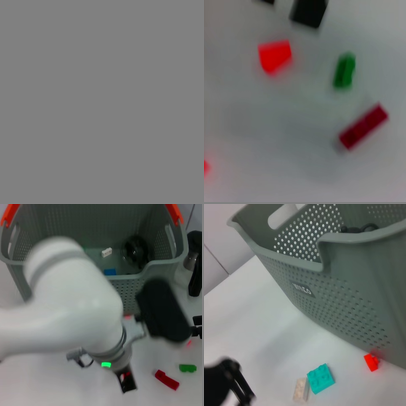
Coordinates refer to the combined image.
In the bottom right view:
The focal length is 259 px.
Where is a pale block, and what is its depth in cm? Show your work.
Position in the image: (301, 390)
Edges: (299, 402), (304, 377)
Size in pixels = √((304 − 299)² + (402 − 377)²) = 25 px
Physical size ≈ 3.4 cm
Depth = focal length × physical size / size in pixels = 259 × 3.4 / 25 = 35.2 cm
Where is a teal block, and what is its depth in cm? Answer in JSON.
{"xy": [320, 378], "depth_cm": 35.1}
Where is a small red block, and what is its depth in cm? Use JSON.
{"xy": [372, 361], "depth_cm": 32.7}
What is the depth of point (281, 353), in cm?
43.7
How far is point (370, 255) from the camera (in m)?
0.184
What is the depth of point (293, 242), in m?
0.504
